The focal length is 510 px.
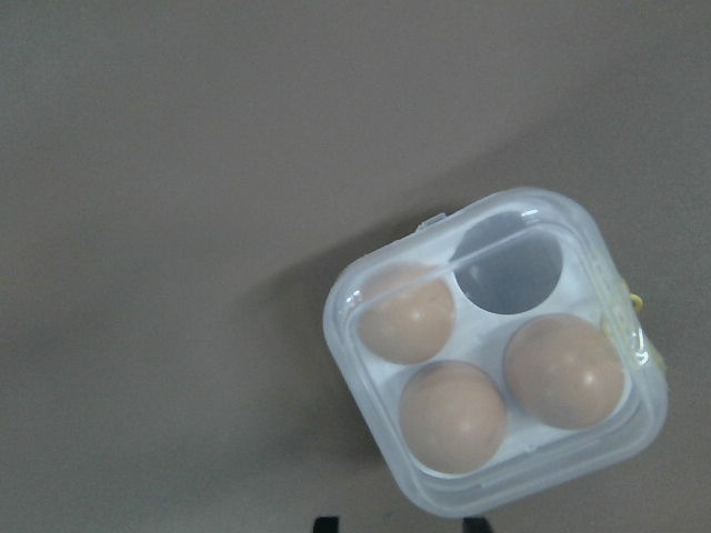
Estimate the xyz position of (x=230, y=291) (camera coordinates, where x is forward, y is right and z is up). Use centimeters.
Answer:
(26.3, -6.5, -1.4)

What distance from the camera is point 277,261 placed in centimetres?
25.8

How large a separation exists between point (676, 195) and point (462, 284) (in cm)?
10.4

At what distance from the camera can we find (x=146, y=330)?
271 millimetres

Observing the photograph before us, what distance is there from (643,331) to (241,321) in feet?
0.619

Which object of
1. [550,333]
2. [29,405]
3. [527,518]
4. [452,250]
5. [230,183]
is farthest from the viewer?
[29,405]

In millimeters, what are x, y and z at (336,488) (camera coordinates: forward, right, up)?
(252, -10, -109)

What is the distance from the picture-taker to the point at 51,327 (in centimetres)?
28.1

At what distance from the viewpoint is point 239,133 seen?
263mm

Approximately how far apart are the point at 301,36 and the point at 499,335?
174 millimetres

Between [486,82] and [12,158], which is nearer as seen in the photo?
[486,82]

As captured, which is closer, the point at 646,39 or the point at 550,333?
the point at 550,333

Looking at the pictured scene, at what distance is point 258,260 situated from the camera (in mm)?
260

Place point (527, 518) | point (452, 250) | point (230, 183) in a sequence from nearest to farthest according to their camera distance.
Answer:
point (452, 250) < point (527, 518) < point (230, 183)

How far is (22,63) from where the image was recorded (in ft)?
0.938

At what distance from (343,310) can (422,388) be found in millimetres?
45

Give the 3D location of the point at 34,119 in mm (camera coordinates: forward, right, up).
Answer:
(284, -178, 81)

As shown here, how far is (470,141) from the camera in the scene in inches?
9.53

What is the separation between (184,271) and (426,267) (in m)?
0.130

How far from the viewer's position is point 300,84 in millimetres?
257

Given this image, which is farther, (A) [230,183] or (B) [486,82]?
(A) [230,183]

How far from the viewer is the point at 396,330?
0.192 meters
